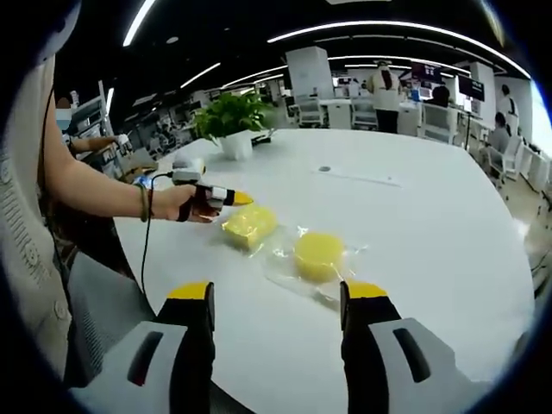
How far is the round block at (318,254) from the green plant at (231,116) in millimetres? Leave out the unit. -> 663
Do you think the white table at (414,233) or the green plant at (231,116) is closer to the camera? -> white table
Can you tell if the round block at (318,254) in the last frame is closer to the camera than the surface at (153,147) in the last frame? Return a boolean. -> true
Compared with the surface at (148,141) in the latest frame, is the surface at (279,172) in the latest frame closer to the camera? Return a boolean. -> true
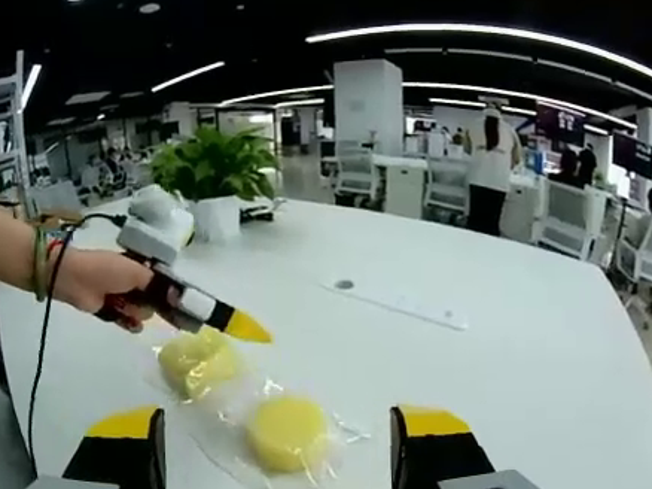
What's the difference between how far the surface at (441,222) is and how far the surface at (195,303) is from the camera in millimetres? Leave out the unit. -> 2860
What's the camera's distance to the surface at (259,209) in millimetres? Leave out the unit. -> 1089
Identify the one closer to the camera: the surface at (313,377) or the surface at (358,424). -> surface at (358,424)
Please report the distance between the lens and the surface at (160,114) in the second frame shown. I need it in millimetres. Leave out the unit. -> 5361
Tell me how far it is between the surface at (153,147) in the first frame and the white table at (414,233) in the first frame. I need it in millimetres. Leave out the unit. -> 6213
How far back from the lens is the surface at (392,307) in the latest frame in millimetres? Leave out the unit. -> 546
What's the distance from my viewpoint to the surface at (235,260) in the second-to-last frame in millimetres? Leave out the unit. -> 334
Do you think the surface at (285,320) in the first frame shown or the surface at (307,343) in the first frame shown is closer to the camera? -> surface at (307,343) in the first frame shown
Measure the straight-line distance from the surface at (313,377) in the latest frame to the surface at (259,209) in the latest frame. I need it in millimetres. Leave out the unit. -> 799
